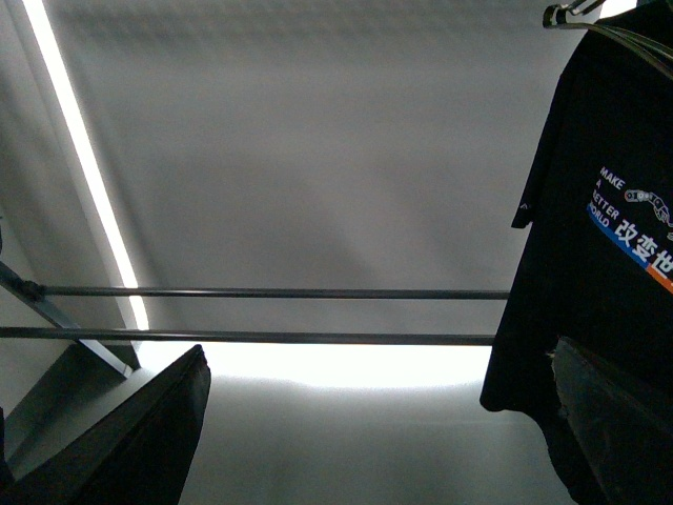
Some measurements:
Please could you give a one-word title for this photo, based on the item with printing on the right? Garment
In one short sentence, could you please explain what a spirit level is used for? A spirit level is used to check whether a surface is perfectly horizontal or vertical.
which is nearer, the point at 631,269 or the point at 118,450 point at 118,450
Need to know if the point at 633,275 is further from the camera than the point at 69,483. yes
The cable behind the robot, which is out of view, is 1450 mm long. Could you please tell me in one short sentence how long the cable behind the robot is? The cable behind the robot is 1450 mm long.
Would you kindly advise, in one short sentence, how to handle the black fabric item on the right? Grip the fabric gently and lift it away slowly so that it does not snag or stretch.
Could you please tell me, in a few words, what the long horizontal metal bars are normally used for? Hanging up clothes
